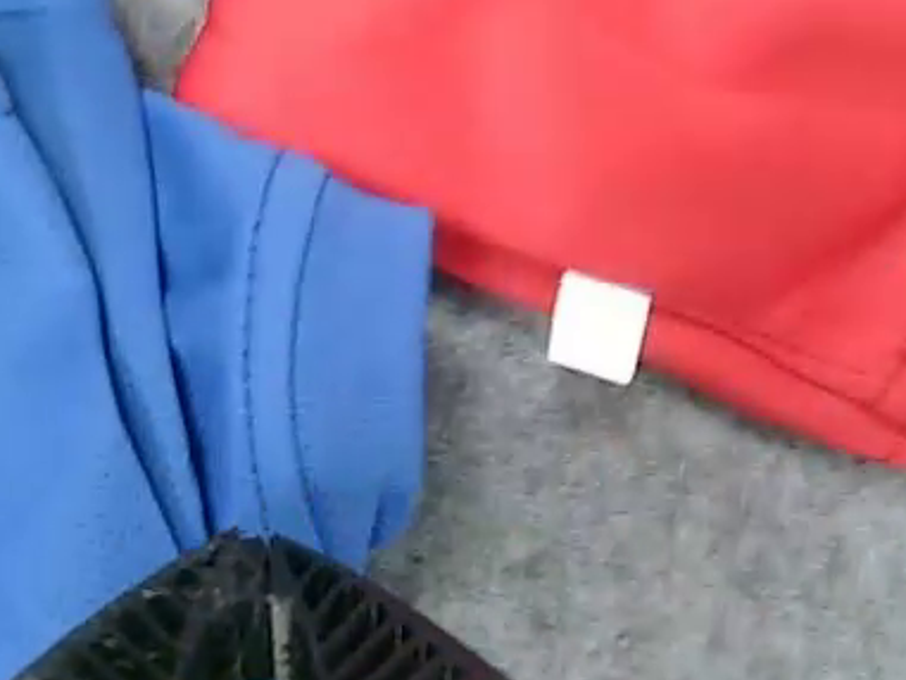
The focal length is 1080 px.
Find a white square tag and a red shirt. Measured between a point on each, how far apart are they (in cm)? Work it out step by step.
White square tag: at (598, 334), depth ≈ 17.1 cm
Red shirt: at (793, 101), depth ≈ 16.5 cm
Difference in the image plane ≈ 4.5 cm
Depth difference = 17.1 - 16.5 = 0.6 cm
Straight-line distance = √(difference in the image plane² + depth difference²) = √(4.5² + 0.6²) = 4.5 cm
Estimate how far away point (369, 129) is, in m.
0.159
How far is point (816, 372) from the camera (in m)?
0.182
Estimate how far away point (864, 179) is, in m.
0.169
